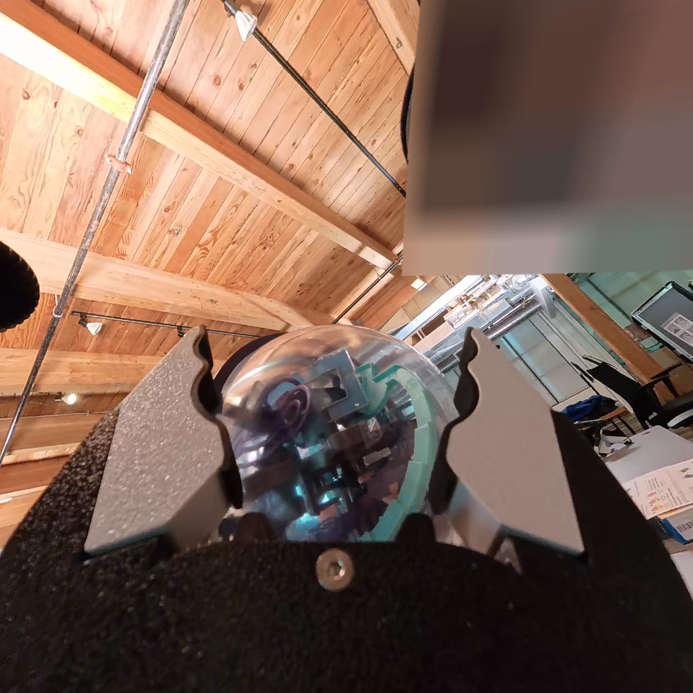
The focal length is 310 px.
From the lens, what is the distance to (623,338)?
10.744ft

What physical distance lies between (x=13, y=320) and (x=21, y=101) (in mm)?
1585

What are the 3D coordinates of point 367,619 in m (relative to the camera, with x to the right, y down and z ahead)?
(0.003, 0.039, 0.044)

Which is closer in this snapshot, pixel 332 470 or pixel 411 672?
pixel 411 672

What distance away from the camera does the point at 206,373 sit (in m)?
0.098

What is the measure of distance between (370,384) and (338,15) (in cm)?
269.8

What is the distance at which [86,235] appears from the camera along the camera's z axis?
5.651 ft

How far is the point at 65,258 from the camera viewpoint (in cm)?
215.0

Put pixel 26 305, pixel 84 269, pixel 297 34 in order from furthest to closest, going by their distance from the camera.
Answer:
pixel 84 269 → pixel 297 34 → pixel 26 305

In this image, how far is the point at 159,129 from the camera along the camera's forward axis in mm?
1646

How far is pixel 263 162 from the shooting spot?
7.999 ft

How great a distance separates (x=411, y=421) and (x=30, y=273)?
3.532 feet

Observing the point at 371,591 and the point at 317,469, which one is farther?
the point at 317,469

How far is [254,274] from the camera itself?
3326 millimetres

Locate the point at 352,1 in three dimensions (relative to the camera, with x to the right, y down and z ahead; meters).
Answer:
(0.028, -2.049, 1.932)

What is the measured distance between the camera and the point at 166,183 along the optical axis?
222.4cm

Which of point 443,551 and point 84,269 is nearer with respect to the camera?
point 443,551

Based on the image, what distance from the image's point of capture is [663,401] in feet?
9.770

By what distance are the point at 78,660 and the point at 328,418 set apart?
0.114m

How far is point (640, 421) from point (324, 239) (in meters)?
3.282

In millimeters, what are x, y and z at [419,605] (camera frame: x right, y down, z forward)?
(11, 38, 45)

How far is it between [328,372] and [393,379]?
0.034 meters

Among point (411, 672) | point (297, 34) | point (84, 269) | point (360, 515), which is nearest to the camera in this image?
point (411, 672)
